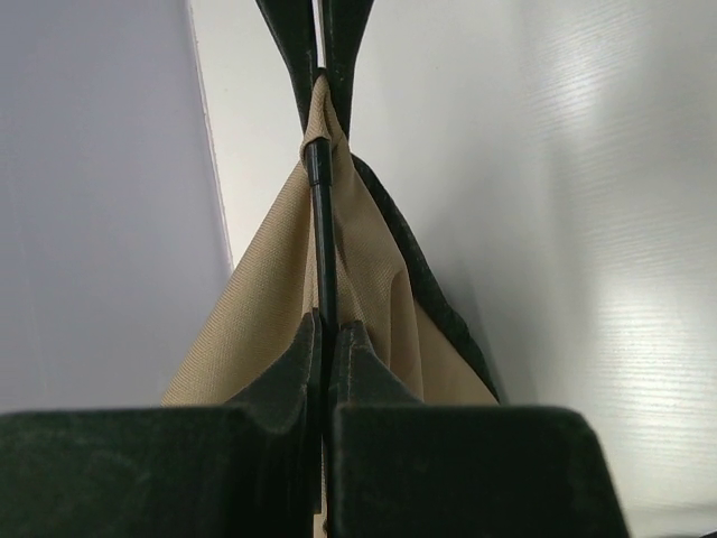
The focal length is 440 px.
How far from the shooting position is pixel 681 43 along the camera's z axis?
297 mm

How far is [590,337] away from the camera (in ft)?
1.153

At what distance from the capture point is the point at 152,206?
1.778 ft

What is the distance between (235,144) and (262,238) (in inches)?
18.60

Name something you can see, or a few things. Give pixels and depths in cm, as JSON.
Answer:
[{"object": "black pole", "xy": [323, 224], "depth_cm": 13.5}]

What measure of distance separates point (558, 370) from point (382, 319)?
280mm

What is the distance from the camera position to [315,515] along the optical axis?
0.258 ft

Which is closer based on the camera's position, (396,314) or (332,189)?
(332,189)

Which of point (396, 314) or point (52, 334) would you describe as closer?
point (396, 314)

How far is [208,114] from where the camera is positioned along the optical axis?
1.978 ft

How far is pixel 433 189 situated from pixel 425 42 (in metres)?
0.137

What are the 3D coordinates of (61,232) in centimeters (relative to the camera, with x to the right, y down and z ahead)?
(-32.0, -4.4, 46.2)

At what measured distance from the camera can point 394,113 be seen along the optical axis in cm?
43.4

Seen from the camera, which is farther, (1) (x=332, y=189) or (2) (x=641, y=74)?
(2) (x=641, y=74)

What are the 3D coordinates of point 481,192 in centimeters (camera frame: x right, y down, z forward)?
(10.7, -7.3, 39.2)

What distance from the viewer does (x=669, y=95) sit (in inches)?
11.98

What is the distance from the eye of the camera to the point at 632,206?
1.065ft

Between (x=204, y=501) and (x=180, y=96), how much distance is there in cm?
65.0
